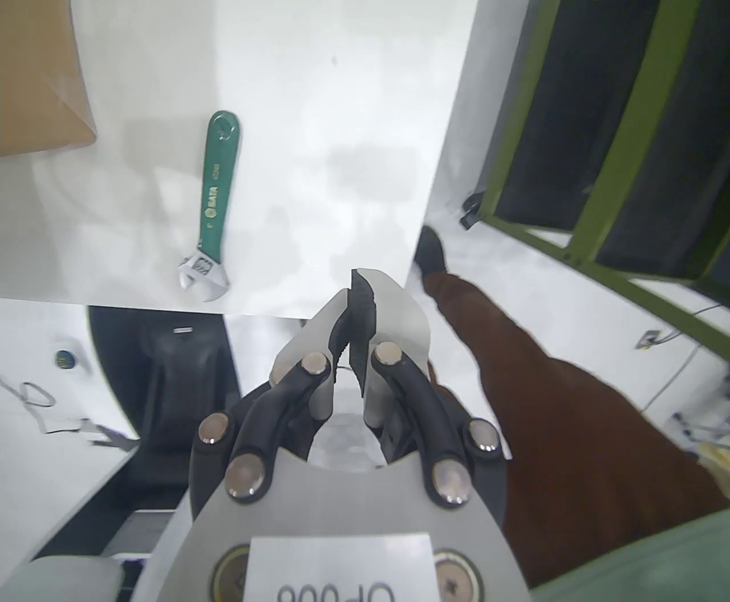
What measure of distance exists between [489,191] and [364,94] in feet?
2.340

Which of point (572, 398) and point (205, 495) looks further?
point (572, 398)

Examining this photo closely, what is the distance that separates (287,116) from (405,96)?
0.283 ft

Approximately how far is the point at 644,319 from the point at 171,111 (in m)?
1.884

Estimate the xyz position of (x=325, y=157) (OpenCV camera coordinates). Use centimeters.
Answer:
(-2.4, -10.1, 20.5)

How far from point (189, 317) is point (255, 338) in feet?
0.661

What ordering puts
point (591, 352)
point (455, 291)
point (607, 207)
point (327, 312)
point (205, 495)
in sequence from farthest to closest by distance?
point (591, 352), point (455, 291), point (607, 207), point (327, 312), point (205, 495)

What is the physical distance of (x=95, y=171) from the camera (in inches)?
7.49

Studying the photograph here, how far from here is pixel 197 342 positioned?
68.9cm

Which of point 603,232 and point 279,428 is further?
point 603,232

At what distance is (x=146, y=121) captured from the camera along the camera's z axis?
0.180 meters

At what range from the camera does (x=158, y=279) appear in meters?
0.238

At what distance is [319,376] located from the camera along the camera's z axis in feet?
0.274

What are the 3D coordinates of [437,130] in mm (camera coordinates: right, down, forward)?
(62, -122, 204)

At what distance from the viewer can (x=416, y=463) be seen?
0.199ft

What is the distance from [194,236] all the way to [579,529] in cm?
48.0

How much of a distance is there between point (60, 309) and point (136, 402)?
279 millimetres

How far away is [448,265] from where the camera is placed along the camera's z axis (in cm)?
99.2

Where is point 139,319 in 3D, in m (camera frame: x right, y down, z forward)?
(-0.539, 0.073, 0.661)

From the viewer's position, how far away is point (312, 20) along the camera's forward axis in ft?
0.536

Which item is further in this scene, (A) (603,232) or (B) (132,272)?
(A) (603,232)

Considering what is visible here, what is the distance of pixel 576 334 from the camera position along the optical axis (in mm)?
1210

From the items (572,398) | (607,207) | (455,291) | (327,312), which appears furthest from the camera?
(455,291)
